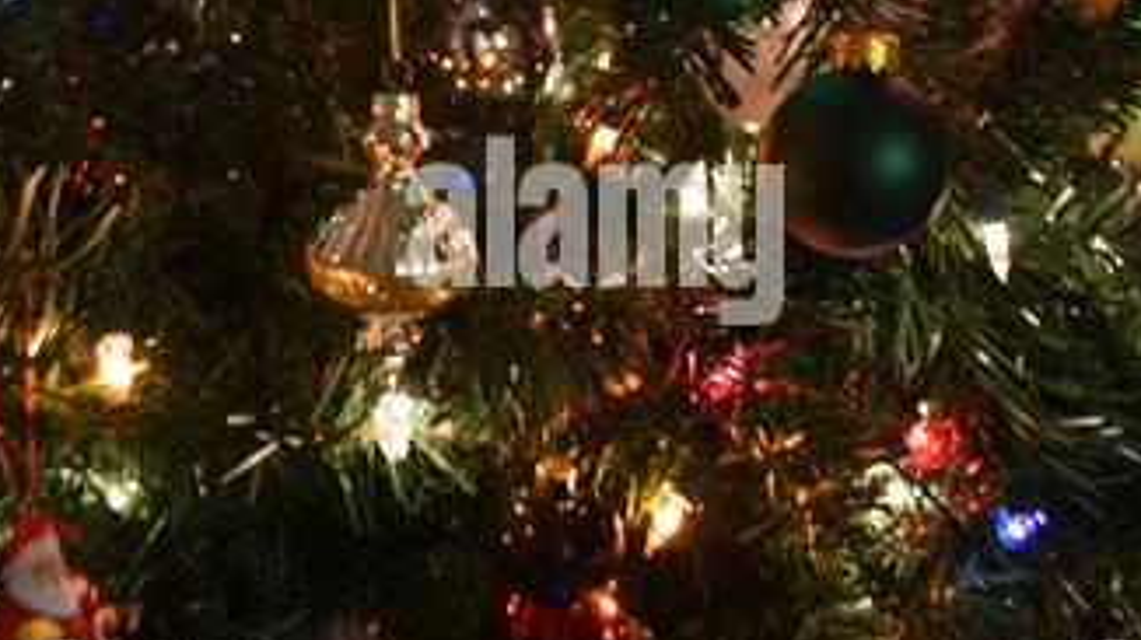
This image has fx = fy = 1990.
required jaw opening for the green glass ornament @ (859, 162): 2.4 inches
grip width for the gold glitter bell ornament @ (393, 229): 2.0 inches
the gold glitter bell ornament @ (393, 229) camera range: 25.7 inches
point-to-point distance the green glass ornament @ (859, 162)–the gold glitter bell ornament @ (393, 229): 6.0 inches
